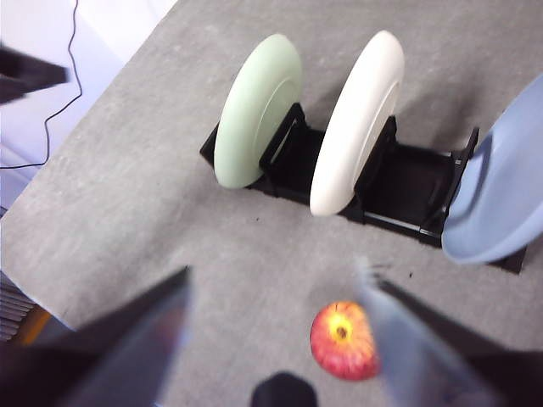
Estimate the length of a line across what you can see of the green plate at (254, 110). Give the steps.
True span ≈ 18.7 cm
Edge pixels: (219, 184), (290, 41)
Apparent span = √((290 − 219)² + (184 − 41)²) = 160 px
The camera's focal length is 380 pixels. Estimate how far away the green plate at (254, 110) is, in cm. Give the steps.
Depth = focal length × true span / apparent span = 380 × 18.7 / 160 = 44.4 cm
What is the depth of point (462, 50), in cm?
55.1
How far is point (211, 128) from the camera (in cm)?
67.8
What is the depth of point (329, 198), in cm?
37.1
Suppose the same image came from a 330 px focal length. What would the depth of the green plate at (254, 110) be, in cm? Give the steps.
Depth = focal length × true span / apparent span = 330 × 18.7 / 160 = 38.6 cm
